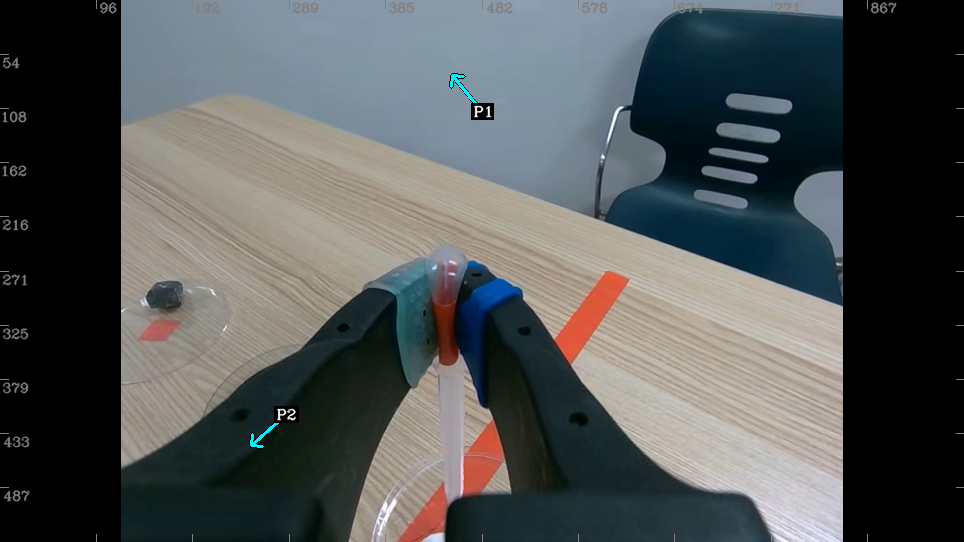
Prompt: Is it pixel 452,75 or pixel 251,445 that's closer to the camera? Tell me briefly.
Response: I'd say pixel 251,445.

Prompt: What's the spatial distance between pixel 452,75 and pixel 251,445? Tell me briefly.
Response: My estimate is 94.8 cm.

